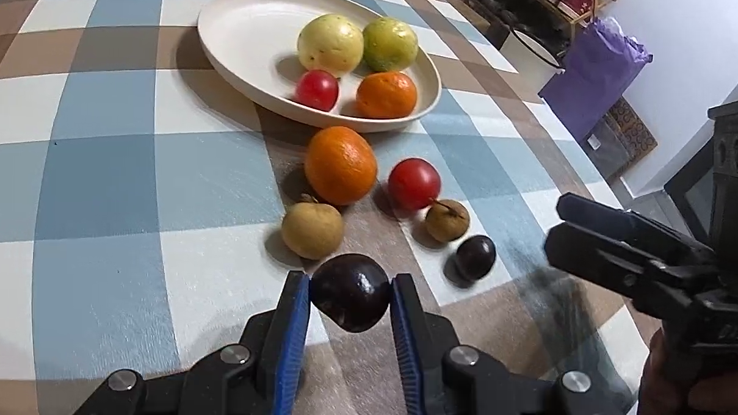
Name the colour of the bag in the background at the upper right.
Purple
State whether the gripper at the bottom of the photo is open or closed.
The gripper is closed around a dark round fruit.
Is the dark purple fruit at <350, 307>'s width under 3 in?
Yes.
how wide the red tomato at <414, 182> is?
~1.5 in.
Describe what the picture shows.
A gripper holds a dark round fruit above a table with a checked tablecloth, where other fruits of various colours lie on the cloth and on a pale plate.
